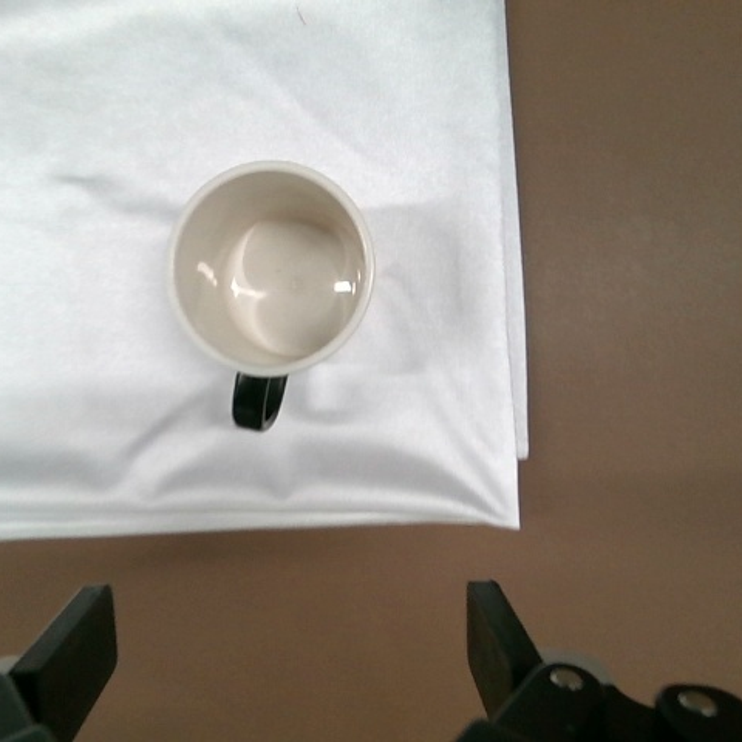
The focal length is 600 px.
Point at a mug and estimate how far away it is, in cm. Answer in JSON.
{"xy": [271, 248], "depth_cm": 35.1}
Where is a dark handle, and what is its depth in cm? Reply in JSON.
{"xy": [257, 398], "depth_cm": 29.9}
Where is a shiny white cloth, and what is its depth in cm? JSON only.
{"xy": [23, 142], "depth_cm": 36.1}
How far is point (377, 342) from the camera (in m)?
0.345
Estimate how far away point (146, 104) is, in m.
0.353
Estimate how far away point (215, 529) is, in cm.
36.0
